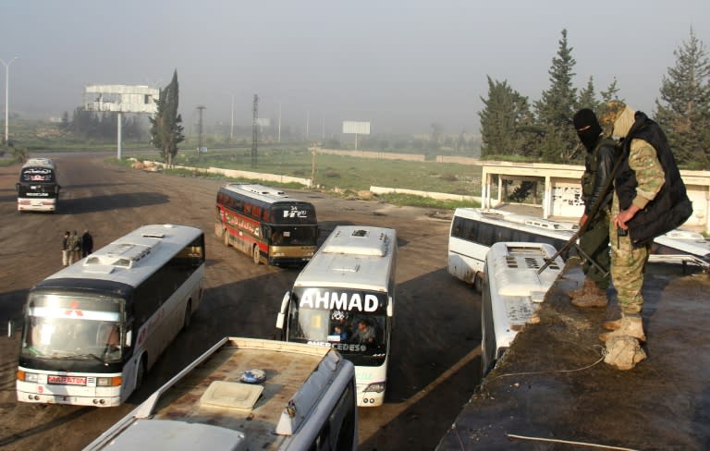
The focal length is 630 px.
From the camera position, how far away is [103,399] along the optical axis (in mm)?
11102

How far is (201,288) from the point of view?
19250mm

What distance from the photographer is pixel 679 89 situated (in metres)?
55.9

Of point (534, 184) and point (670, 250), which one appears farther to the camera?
point (534, 184)

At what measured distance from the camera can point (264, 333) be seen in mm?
17109

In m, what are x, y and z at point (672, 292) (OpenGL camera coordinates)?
(3.96, -0.84, -7.80)

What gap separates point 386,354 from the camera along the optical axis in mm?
12086

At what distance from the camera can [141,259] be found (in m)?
13.8

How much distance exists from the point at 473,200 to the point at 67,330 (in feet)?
158

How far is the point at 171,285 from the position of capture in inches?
595

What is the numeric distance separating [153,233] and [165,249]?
5.20 feet

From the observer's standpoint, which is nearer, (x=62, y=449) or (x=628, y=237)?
(x=628, y=237)

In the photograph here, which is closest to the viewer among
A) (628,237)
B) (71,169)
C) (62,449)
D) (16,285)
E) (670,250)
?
(628,237)

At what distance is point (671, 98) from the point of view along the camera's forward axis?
185 feet

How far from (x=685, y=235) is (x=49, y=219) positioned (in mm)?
33492

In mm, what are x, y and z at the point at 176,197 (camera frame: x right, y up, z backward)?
(-15160, 2390, -53000)

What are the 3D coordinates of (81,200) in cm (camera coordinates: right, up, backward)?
(-2061, 192, -4719)

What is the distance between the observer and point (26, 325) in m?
11.4

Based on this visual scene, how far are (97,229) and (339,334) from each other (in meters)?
26.4

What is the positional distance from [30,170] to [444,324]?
28.9 m

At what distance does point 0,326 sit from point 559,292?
48.8 feet

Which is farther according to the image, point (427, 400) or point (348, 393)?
point (427, 400)

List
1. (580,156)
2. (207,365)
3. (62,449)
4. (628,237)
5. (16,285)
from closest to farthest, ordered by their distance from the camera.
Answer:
1. (628,237)
2. (207,365)
3. (62,449)
4. (16,285)
5. (580,156)
